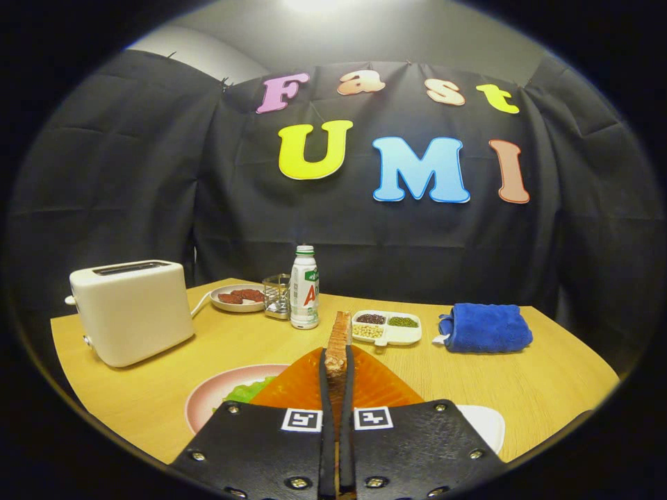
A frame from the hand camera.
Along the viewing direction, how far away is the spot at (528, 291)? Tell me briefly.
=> Maybe 632 mm.
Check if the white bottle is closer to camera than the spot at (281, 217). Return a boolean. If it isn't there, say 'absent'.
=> True
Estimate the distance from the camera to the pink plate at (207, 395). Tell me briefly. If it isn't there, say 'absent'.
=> It's 195 mm away.
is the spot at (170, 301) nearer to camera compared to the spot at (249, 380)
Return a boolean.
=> False
